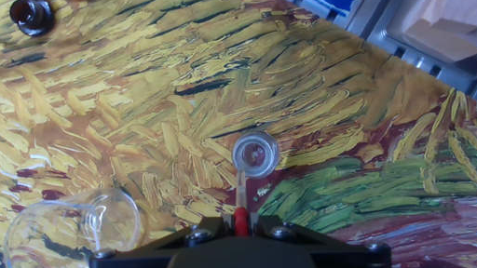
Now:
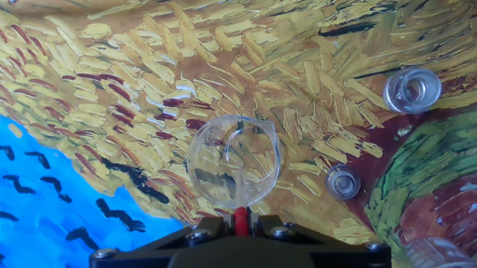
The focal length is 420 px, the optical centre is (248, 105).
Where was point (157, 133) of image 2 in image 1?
[13, 206]
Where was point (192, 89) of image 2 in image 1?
[46, 158]
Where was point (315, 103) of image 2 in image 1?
[174, 166]
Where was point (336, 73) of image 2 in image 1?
[194, 133]
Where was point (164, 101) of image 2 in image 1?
[18, 172]
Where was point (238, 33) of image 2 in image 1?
[91, 96]
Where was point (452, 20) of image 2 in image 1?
[304, 74]
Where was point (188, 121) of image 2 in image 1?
[44, 192]
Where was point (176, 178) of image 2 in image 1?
[35, 253]
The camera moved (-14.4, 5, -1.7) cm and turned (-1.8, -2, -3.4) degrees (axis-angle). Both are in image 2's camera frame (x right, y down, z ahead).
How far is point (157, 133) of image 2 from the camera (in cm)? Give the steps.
Same point in image 1: (13, 206)
Lens distortion: small
With the camera's turn undone = (13, 206) rotated by (1.8, 2, 3.4) degrees = (28, 177)
Shift in x = 28 - 157 = -129 px
Pixels from centre = 28 - 248 = -220 px
Depth = (focal length · move right - pixels from centre · move ahead) / shift = (420 · (-14.4) - (-220) · (-1.7)) / (-129) = (-6048 - 374) / (-129) = -6422 / (-129) = 49.8 cm
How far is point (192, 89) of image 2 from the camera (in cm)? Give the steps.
Same point in image 1: (46, 158)
Lens distortion: small
With the camera's turn undone = (46, 158) rotated by (1.8, 2, 3.4) degrees = (62, 133)
Shift in x = 62 - 192 = -130 px
Pixels from centre = 62 - 248 = -186 px
Depth = (focal length · move right - pixels from centre · move ahead) / shift = (420 · (-14.4) - (-186) · (-1.7)) / (-130) = (-6048 - 316.2) / (-130) = -6364.2 / (-130) = 49.0 cm
